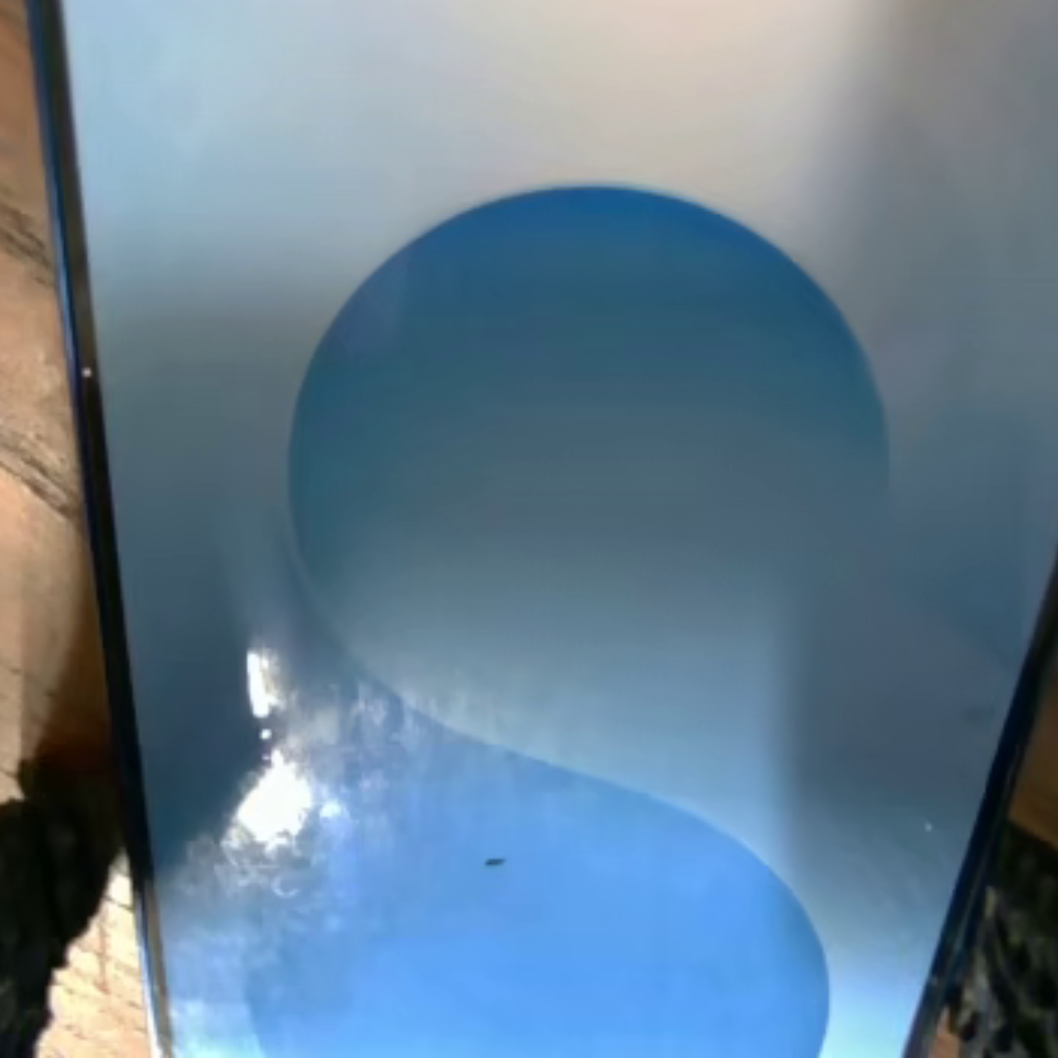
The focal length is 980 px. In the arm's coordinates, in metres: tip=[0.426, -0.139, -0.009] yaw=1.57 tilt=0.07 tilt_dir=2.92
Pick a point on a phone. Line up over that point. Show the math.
Phone: at (613, 284)
Going straight down, the gripper lands at: (501, 863)
Offset right in the image ≈ 0.008 m
Offset up in the image ≈ 0.057 m
Image right, in the arm's axes = (cos(yaw), sin(yaw)) = (cos(1.57), sin(1.57)) = (0.001, 1.000)
Image up, in the arm's axes = (-sin(yaw), cos(yaw)) = (-1.000, 0.001)
Move = offset right × image right + offset up × image up = 0.008 × (0.001, 1.000) + 0.057 × (-1.000, 0.001) = (-0.057, 0.008) m
Target = tip + move = (0.426, -0.139) + (-0.057, 0.008) = (0.369, -0.131) m
Length of the move = √((-0.057)² + 0.008²) = 0.058 m
Lined up already (within 0.02 m)? 0.058 ≥ 0.02, so no
